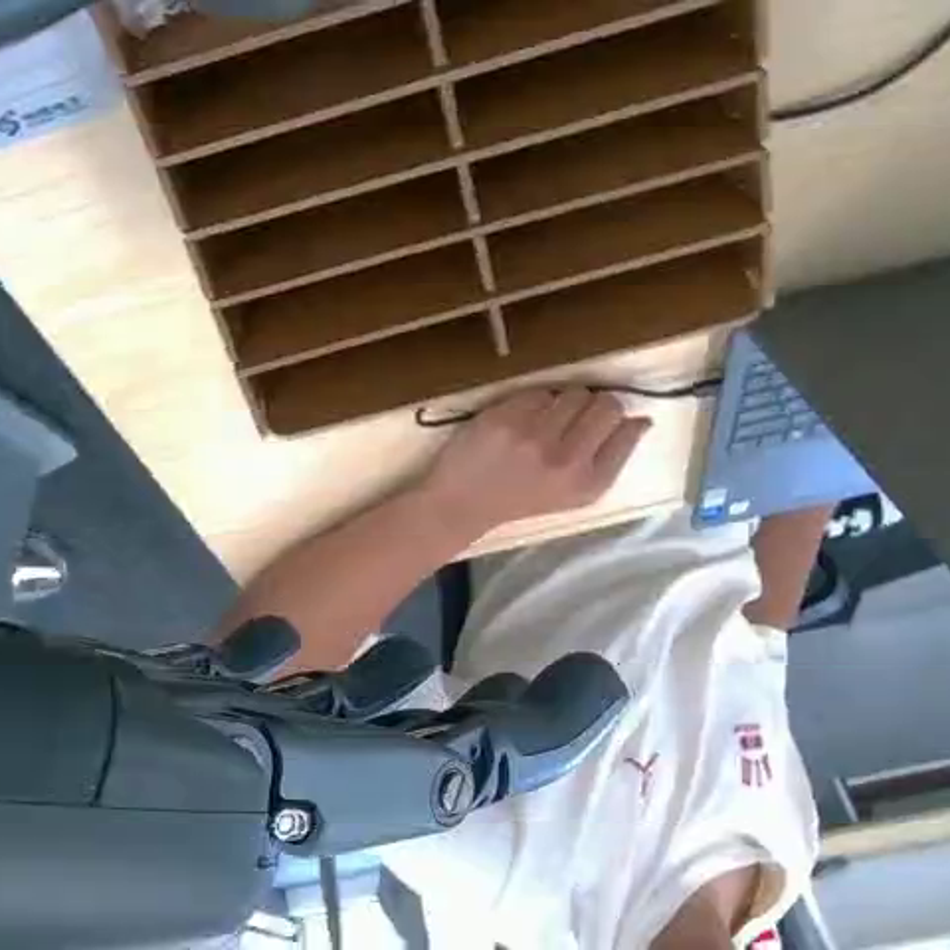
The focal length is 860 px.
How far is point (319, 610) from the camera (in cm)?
58.4
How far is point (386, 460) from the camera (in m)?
0.59
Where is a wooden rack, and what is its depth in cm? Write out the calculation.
Position in the image: (541, 236)
Edge pixels: (178, 219), (767, 210)
Apparent size = sqrt((767 - 178)**2 + (219 - 210)**2) = 589 px
Actual size ~ 21.1 cm
Distance from the camera = focal length * actual size / apparent size = 860 * 21.1 / 589 = 30.8 cm
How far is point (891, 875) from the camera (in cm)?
251.0
